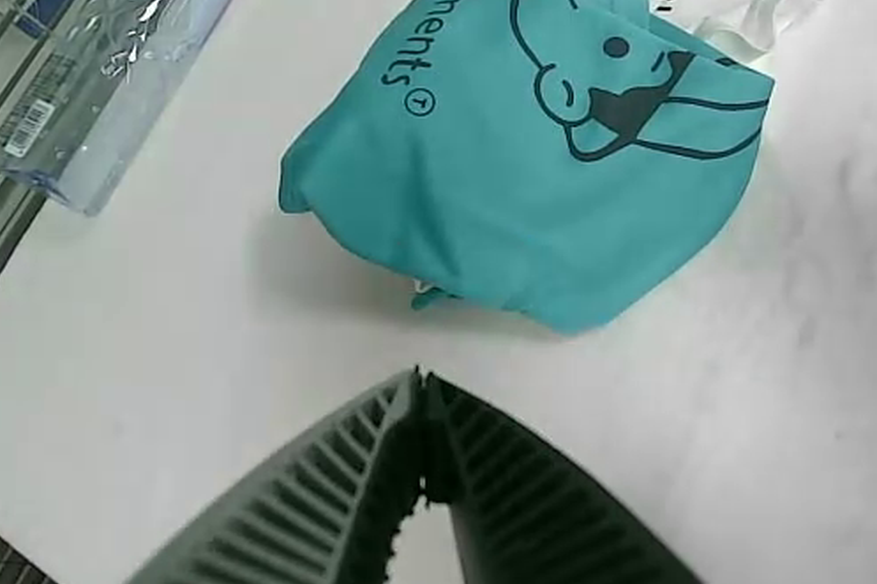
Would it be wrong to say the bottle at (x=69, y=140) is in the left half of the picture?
No
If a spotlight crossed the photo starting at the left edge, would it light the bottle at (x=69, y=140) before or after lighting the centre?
Before
